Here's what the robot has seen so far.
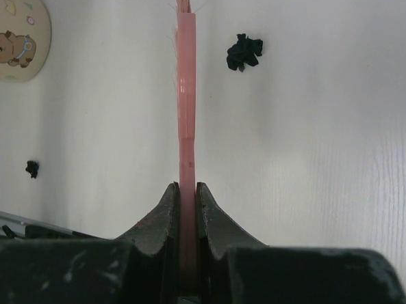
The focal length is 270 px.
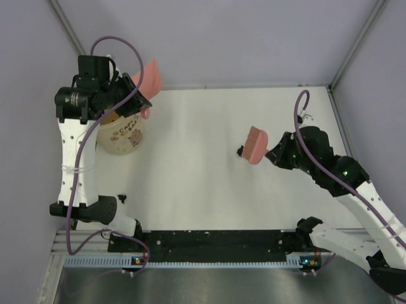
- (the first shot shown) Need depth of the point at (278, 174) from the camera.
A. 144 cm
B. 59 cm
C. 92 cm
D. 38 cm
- D
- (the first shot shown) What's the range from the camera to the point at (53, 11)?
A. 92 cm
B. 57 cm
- B
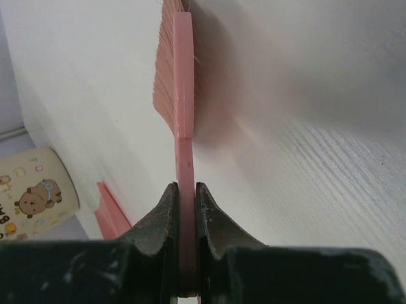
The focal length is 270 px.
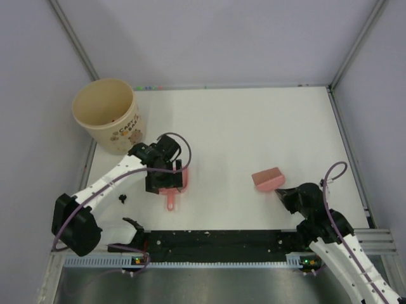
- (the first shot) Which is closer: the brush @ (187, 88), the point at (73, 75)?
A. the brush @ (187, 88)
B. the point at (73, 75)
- A
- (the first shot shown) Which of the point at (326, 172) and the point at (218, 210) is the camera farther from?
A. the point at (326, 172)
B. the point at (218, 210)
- A
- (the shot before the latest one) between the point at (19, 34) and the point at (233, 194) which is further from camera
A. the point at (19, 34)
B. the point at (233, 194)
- A
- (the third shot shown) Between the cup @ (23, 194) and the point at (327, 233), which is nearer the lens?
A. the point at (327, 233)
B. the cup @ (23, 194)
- A
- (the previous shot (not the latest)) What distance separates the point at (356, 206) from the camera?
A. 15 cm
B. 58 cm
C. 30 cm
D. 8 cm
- A
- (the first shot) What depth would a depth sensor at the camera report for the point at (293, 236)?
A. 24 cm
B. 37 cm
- B
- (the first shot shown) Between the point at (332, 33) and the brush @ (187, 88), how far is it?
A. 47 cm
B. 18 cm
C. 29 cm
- C
